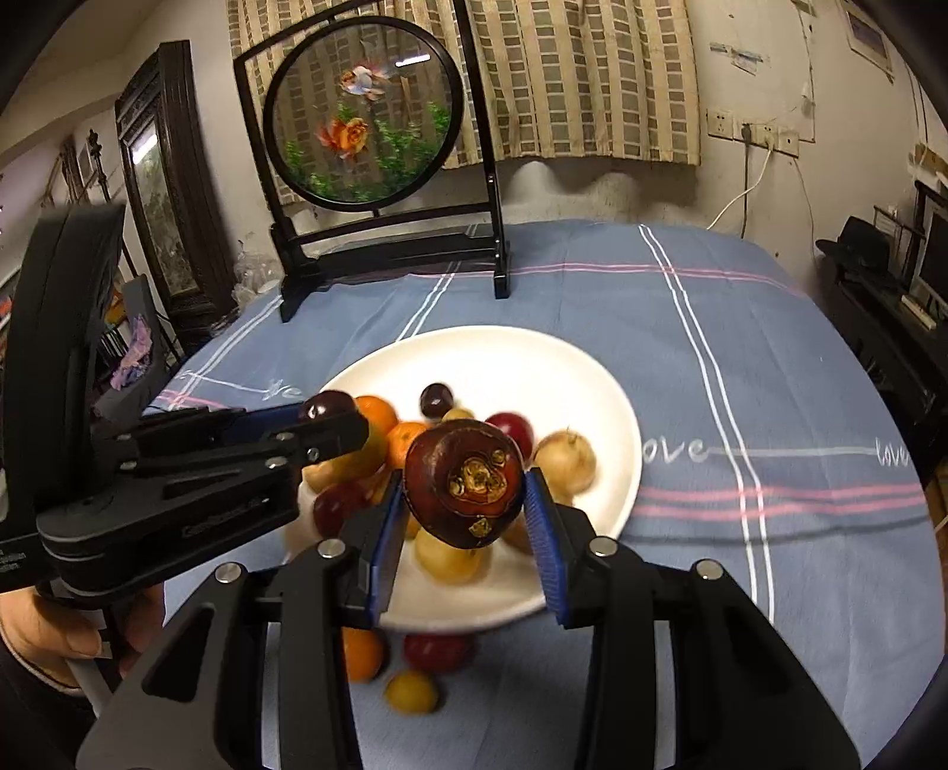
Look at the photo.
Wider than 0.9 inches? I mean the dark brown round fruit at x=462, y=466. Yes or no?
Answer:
Yes.
